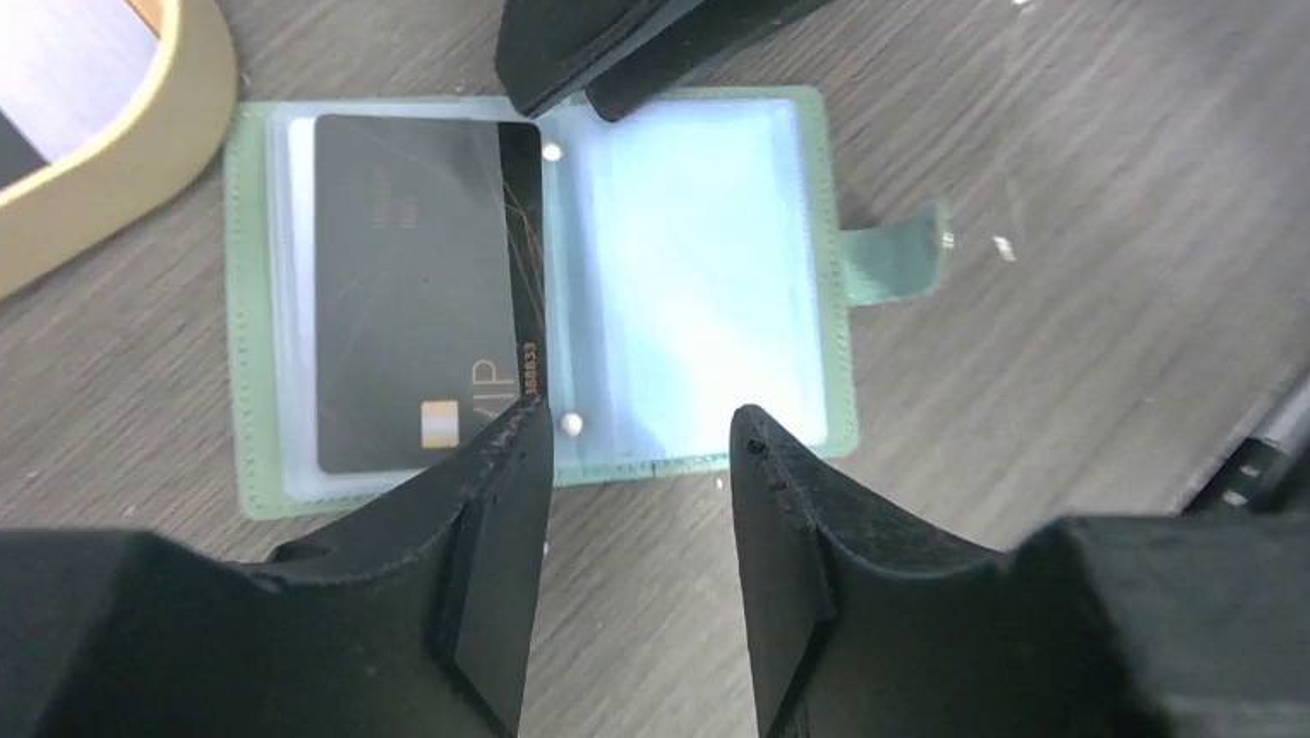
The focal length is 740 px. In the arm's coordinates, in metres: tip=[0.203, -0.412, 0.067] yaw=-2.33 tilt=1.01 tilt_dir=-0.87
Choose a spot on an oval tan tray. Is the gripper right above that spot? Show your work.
Oval tan tray: at (131, 189)
Going straight down, the gripper lands at: (610, 422)
Offset right in the picture ≈ -0.109 m
Offset up in the picture ≈ 0.050 m
Picture right, in the arm's axes = (cos(yaw), sin(yaw)) = (cos(-2.33), sin(-2.33)) = (-0.688, -0.725)
Picture up, in the arm's axes = (-sin(yaw), cos(yaw)) = (0.725, -0.688)
Move = offset right × picture right + offset up × picture up = -0.109 × (-0.688, -0.725) + 0.050 × (0.725, -0.688) = (0.111, 0.045) m
Goal = tip + move = (0.203, -0.412) + (0.111, 0.045) = (0.314, -0.367) m
Length of the move = √(0.111² + 0.045²) = 0.120 m
Lined up (within 0.02 m)? 0.120 ≥ 0.02, so no
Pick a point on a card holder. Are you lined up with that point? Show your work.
Card holder: at (697, 258)
Going straight down, the gripper lands at: (610, 422)
Offset right in the picture ≈ 0.022 m
Offset up in the picture ≈ 0.045 m
Picture right, in the arm's axes = (cos(yaw), sin(yaw)) = (cos(-2.33), sin(-2.33)) = (-0.688, -0.725)
Picture up, in the arm's axes = (-sin(yaw), cos(yaw)) = (0.725, -0.688)
Move = offset right × picture right + offset up × picture up = 0.022 × (-0.688, -0.725) + 0.045 × (0.725, -0.688) = (0.017, -0.047) m
Goal = tip + move = (0.203, -0.412) + (0.017, -0.047) = (0.220, -0.459) m
Length of the move = √(0.017² + (-0.047)²) = 0.050 m
Lined up (within 0.02 m)? 0.050 ≥ 0.02, so no
